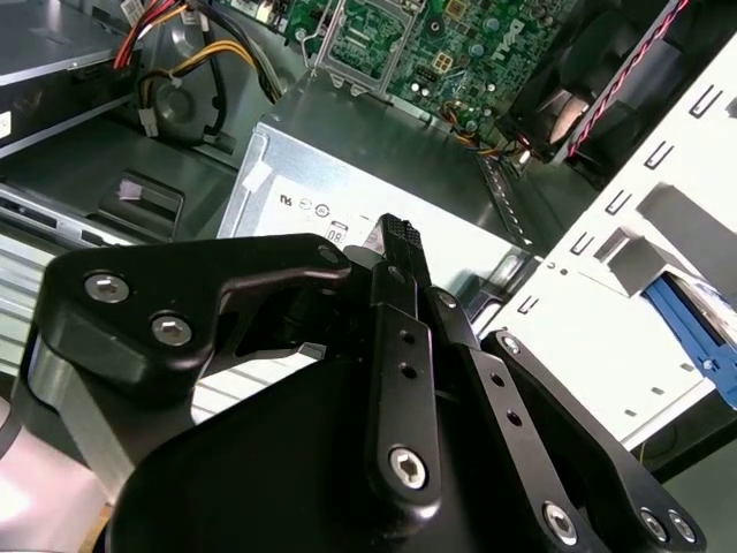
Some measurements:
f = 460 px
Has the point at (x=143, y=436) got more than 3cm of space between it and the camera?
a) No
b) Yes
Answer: b) Yes
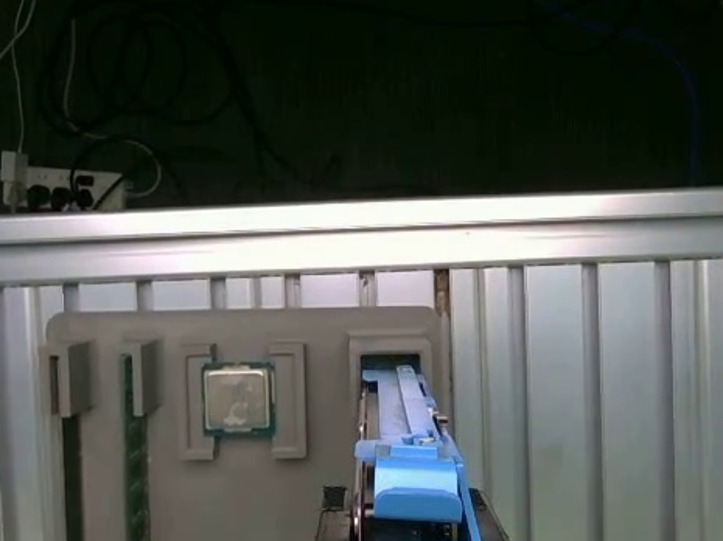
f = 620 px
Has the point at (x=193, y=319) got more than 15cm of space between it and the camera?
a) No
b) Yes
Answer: b) Yes
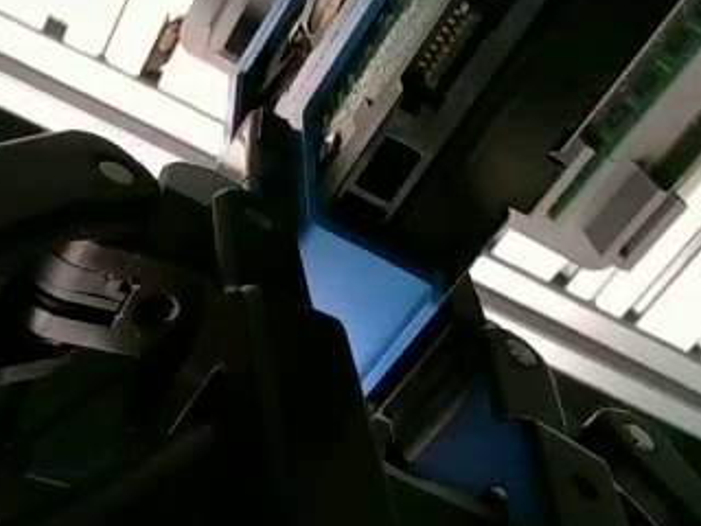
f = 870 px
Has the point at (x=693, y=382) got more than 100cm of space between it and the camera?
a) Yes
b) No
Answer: b) No
